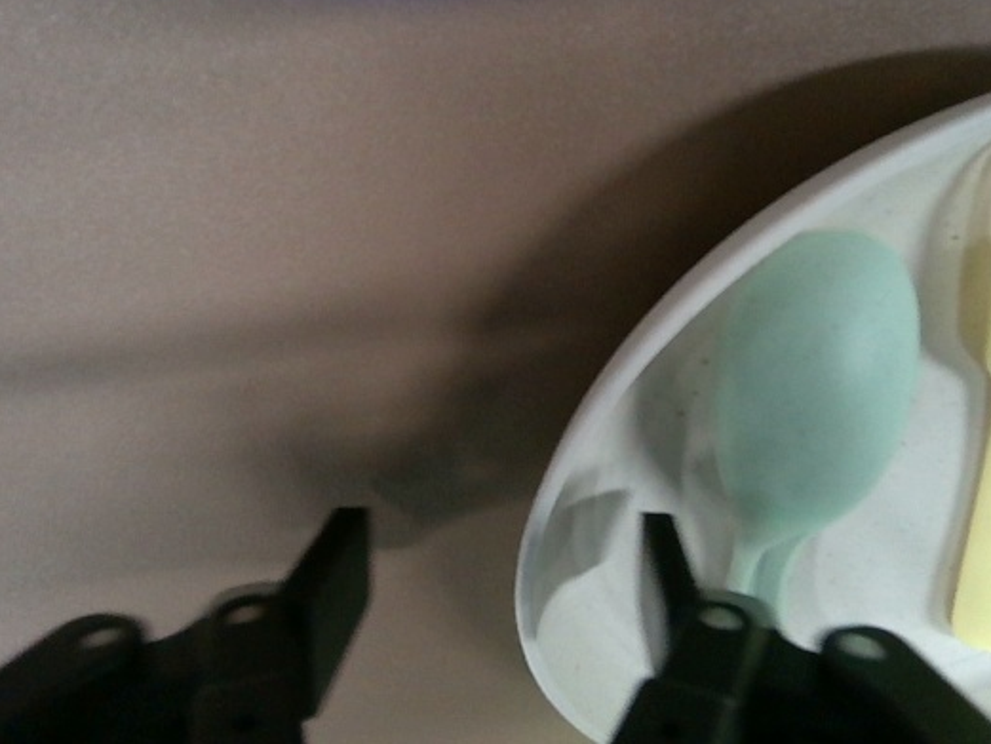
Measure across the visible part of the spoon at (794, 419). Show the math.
Physical size ≈ 3.4 cm
Edge pixels: (711, 409), (900, 433)
Size in the image = √((900 - 711)² + (433 - 409)²) = 191 px
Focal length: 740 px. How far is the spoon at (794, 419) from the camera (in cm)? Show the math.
Depth = focal length · physical size / size in the image = 740 · 3.4 / 191 = 13.2 cm
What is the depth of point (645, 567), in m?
0.153
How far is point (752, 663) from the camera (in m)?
0.106
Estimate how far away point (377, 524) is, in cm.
15.6
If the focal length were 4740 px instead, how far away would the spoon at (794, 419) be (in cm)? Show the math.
Depth = focal length · physical size / size in the image = 4740 · 3.4 / 191 = 84.4 cm
